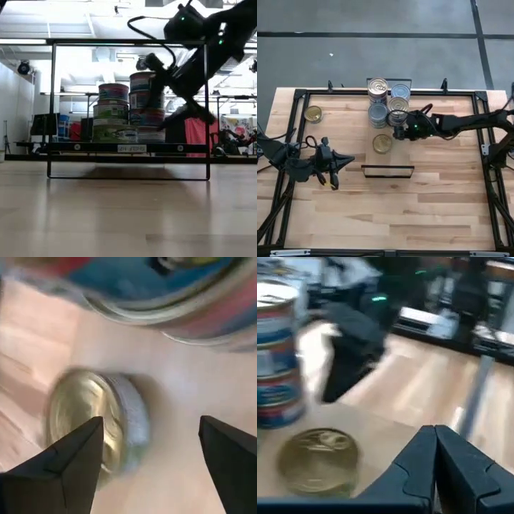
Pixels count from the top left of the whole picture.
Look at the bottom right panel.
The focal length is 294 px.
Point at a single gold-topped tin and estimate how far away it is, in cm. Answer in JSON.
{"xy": [318, 461], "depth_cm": 33.5}
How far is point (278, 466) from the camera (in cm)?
31.9
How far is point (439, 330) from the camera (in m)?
0.73
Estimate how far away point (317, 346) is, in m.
0.64
